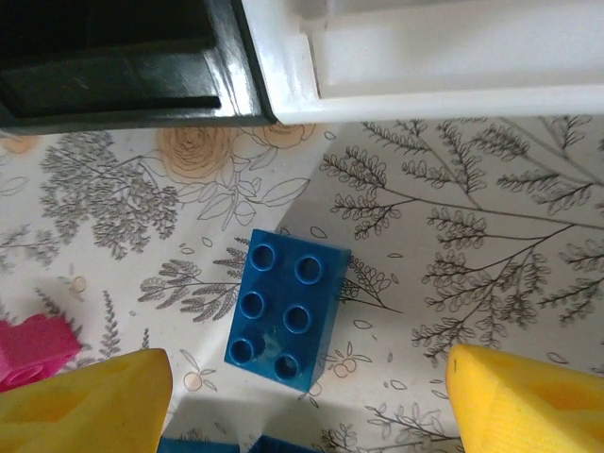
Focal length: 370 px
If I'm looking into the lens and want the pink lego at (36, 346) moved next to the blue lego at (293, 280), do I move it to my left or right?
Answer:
left
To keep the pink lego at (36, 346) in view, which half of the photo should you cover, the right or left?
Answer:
right
